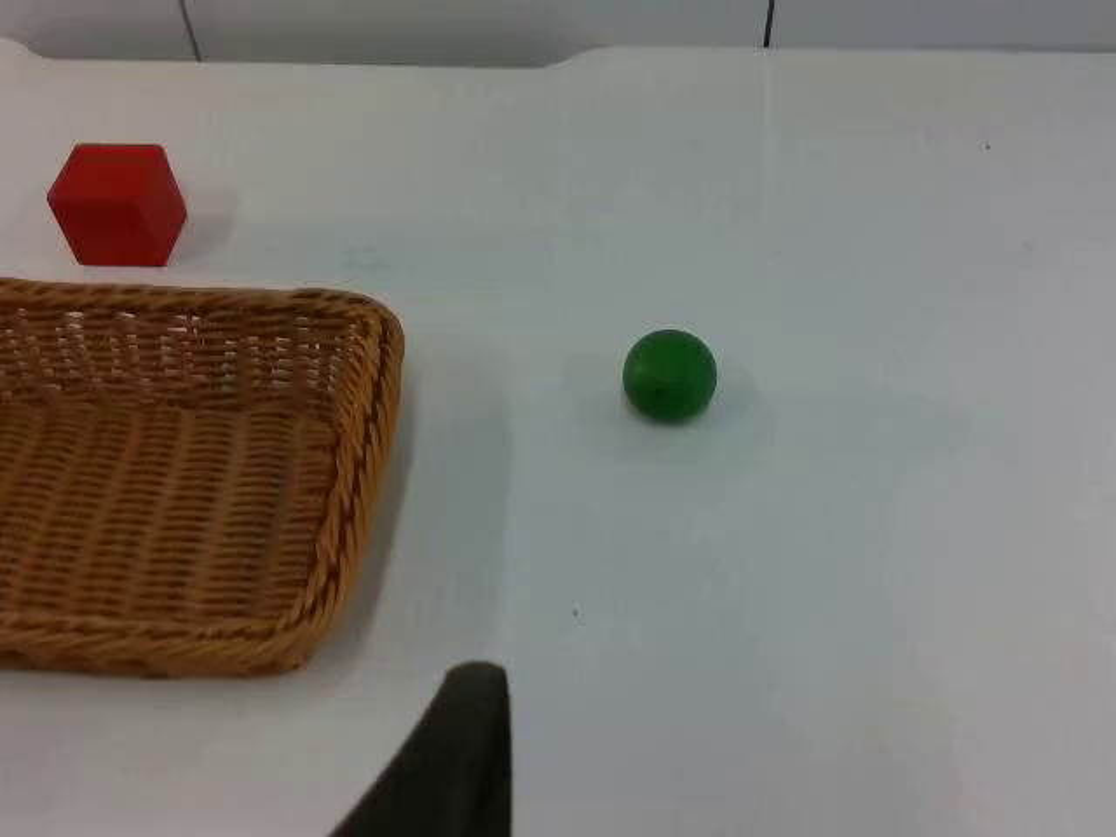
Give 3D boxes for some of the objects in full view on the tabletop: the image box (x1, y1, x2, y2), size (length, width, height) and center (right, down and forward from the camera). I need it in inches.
- green ball: [623, 330, 717, 424], [1.6, 1.3, 1.4], [2.0, -0.6, 19.8] in

